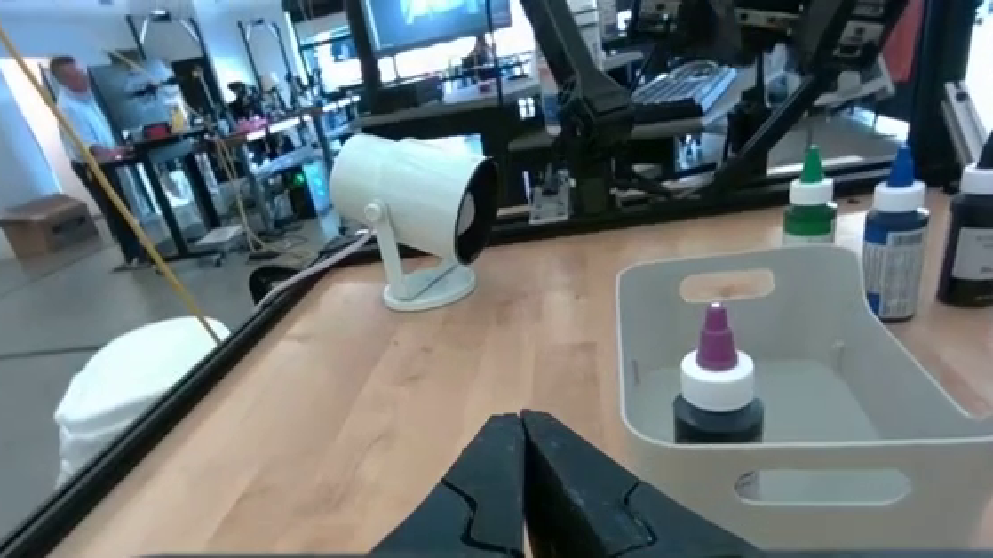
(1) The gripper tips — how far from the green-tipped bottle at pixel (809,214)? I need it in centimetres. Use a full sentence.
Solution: The Euclidean distance from the gripper fingertips to the green-tipped bottle at pixel (809,214) is 43.6 centimetres.
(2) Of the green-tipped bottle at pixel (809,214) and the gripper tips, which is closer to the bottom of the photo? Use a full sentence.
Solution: The gripper tips are closer to the bottom edge than the green-tipped bottle at pixel (809,214).
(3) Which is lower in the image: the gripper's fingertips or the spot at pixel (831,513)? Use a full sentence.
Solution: In the image, the spot at pixel (831,513) appears lower than the gripper's fingertips.
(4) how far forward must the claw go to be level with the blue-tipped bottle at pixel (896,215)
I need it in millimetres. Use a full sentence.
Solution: Along the gripper's pointing direction, the blue-tipped bottle at pixel (896,215) lies ahead of the fingertips by 293 millimetres.
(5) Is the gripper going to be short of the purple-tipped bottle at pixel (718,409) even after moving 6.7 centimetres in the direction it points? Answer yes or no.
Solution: yes
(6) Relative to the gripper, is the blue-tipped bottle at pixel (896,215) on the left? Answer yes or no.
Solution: no
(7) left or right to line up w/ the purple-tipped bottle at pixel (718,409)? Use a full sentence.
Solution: The purple-tipped bottle at pixel (718,409) is positioned to the gripper's right.
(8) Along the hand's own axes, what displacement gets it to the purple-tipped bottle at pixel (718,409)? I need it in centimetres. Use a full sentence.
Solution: It's 9.5 centimetres to the right, 5.7 centimetres down and 11.3 centimetres forward.
